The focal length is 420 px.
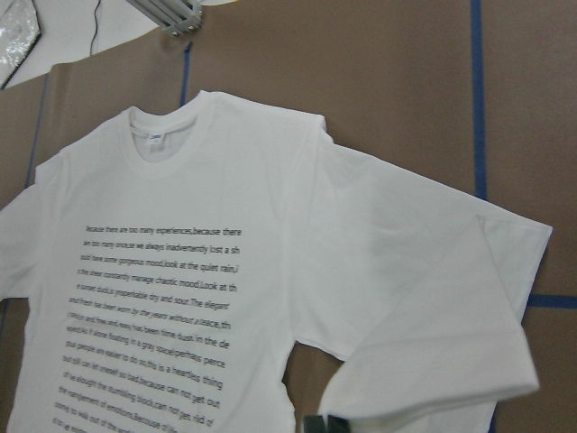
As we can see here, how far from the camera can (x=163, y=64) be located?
0.660 metres

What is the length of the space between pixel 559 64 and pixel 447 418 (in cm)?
32.6

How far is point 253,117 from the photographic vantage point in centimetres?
54.3

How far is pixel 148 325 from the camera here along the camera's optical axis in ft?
1.830

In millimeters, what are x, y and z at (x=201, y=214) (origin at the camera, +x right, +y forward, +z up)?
(-117, 553, 1)

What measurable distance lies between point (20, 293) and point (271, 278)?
1.733 feet

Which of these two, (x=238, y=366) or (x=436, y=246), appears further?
(x=238, y=366)

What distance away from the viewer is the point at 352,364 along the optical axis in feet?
0.658

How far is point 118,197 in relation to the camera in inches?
25.57

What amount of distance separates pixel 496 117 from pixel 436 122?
0.054 metres

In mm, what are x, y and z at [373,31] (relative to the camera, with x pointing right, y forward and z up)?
(96, 477, 211)

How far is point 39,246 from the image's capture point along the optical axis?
73.3 cm

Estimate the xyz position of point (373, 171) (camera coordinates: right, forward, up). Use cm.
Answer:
(8.9, 44.1, 4.6)

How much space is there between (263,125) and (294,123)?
46mm

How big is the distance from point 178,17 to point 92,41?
0.486m

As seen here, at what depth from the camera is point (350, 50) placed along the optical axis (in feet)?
1.604

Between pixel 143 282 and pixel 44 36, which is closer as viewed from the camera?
pixel 143 282

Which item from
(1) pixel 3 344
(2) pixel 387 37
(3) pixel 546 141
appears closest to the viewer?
(3) pixel 546 141

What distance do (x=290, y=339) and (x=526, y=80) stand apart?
13.37 inches

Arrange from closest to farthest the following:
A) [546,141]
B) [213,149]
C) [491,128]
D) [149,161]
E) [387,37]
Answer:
[546,141], [491,128], [387,37], [213,149], [149,161]

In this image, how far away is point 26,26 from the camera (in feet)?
3.776

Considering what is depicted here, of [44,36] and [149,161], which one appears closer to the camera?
[149,161]

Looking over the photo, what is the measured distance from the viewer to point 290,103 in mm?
517
